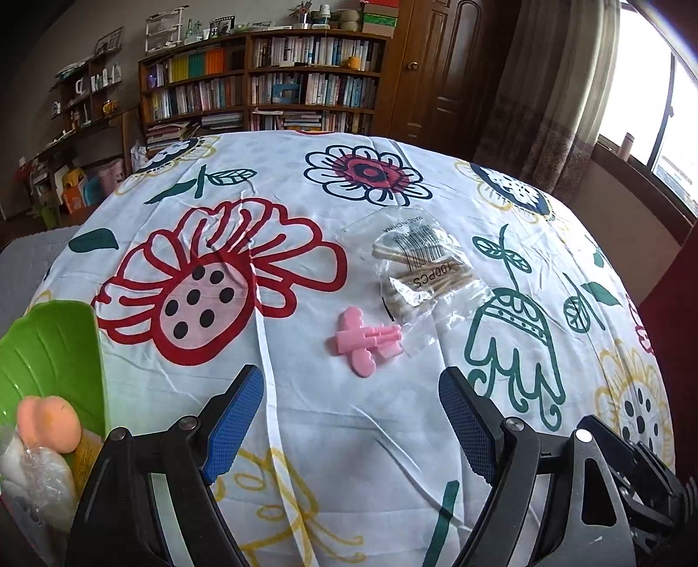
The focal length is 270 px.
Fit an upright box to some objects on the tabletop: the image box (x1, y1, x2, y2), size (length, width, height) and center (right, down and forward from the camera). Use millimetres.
- clear plastic bag: [338, 206, 493, 354]; [92, 87, 32]; [54, -16, 184] mm

